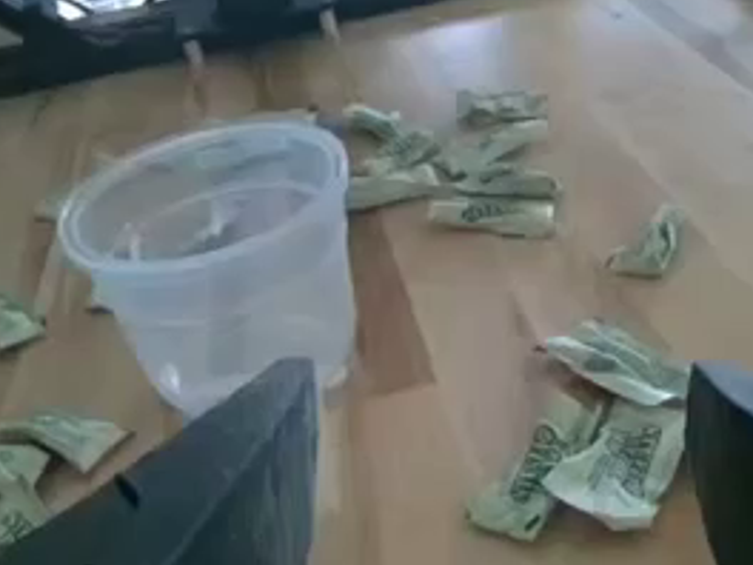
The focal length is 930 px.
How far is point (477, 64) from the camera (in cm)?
62.1
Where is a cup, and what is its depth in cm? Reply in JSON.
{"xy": [212, 263], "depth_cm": 29.6}
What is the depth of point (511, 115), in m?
0.548
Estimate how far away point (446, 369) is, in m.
0.363
